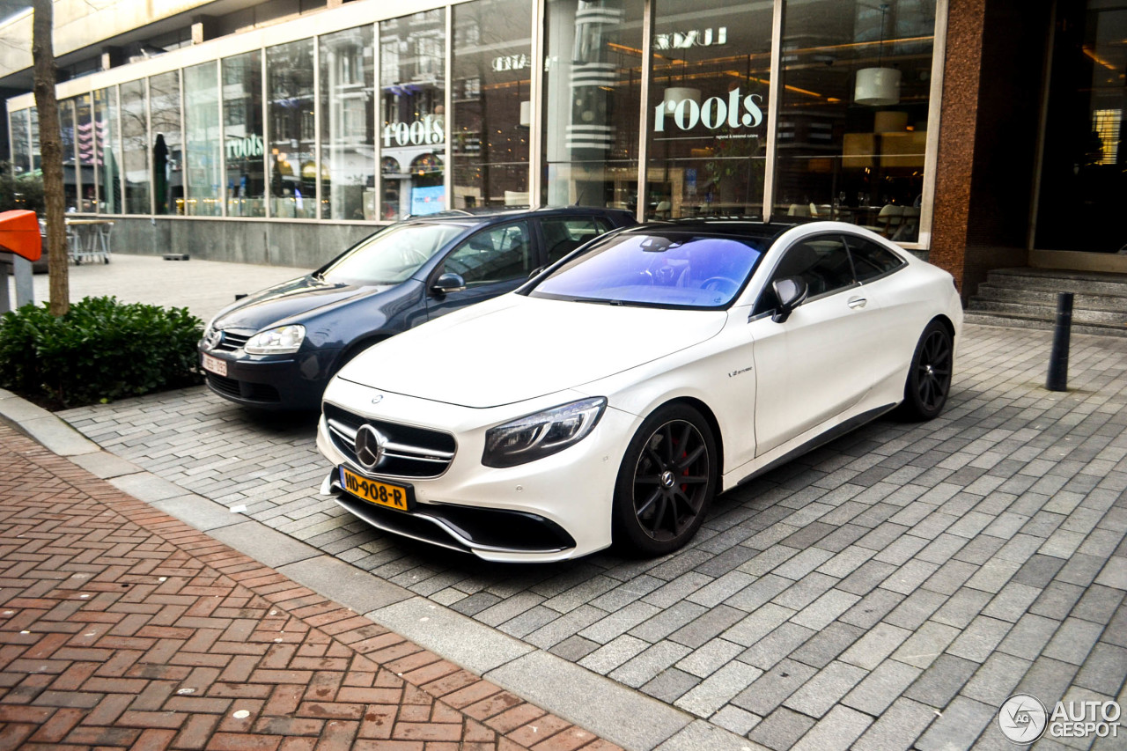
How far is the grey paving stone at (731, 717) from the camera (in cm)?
302.5
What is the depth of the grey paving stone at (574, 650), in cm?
354.5
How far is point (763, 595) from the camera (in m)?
3.982
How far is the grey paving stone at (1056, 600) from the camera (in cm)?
384.6
